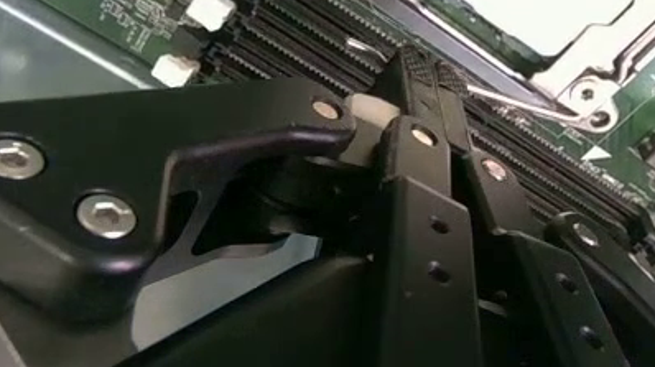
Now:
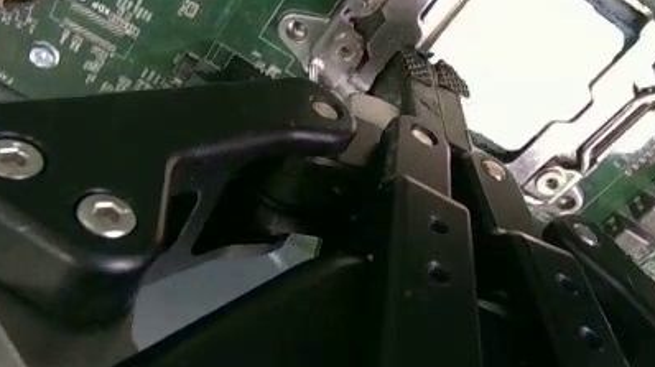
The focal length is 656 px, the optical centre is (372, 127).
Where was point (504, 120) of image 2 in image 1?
[539, 22]
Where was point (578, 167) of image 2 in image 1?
[615, 77]
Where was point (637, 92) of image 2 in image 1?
out of view
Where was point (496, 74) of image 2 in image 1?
out of view
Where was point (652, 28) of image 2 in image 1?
out of view
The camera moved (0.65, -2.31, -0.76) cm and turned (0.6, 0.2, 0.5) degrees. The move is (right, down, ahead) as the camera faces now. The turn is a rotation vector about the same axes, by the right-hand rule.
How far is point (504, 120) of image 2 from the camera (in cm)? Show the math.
Same point in image 1: (539, 22)
Lens distortion: small
With the camera's turn undone = (539, 22) rotated by (-0.6, -0.2, -0.5) degrees = (535, 28)
Disparity in y = 28 - 120 = -92 px
Pixels from centre = 28 - 127 = -99 px
Depth = (focal length * move down - pixels from centre * move ahead) / disparity = (656 * (-2.31) - (-99) * (-0.76)) / (-92) = (-1515.36 - 75.24) / (-92) = -1590.6 / (-92) = 17.3 cm
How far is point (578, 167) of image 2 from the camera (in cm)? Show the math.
Same point in image 1: (615, 77)
Lens distortion: small
With the camera's turn undone = (615, 77) rotated by (-0.6, -0.2, -0.5) degrees = (612, 82)
Disparity in y = 82 - 167 = -85 px
Pixels from centre = 82 - 127 = -45 px
Depth = (focal length * move down - pixels from centre * move ahead) / disparity = (656 * (-2.31) - (-45) * (-0.76)) / (-85) = (-1515.36 - 34.2) / (-85) = -1549.56 / (-85) = 18.2 cm
